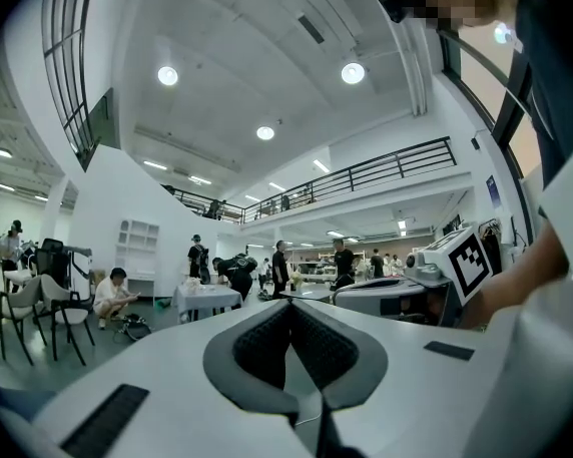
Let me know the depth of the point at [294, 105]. About 4.781 m.
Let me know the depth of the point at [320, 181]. About 5.431 m.
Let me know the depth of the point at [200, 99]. About 4.076 m.
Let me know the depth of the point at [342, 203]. About 4.336 m.
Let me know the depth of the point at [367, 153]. About 4.400 m.
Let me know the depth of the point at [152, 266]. About 3.312 m.
